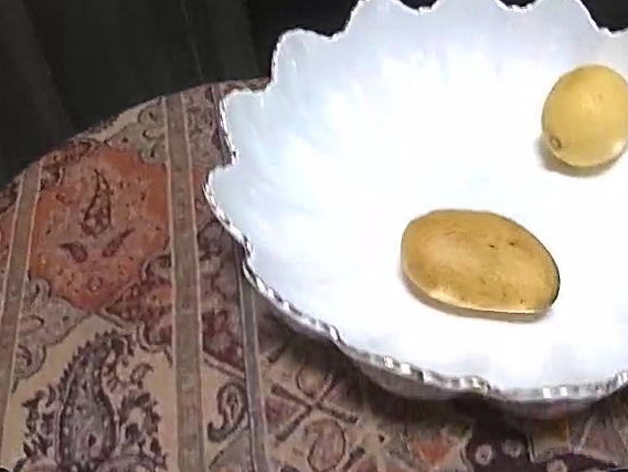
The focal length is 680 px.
(1) Would the mango appear on the right or left if this photo were shown mirrored?
Solution: Left
(2) Suppose I flip the picture like a mirror. Where does the round yellow fruit seen at <588, 115> land relative to the mango: right or left?
Solution: Left
(3) Splitting the image down the middle and listing items per half, on which half's list, right or left, does the round yellow fruit seen at <588, 115> not appear?
Solution: Left
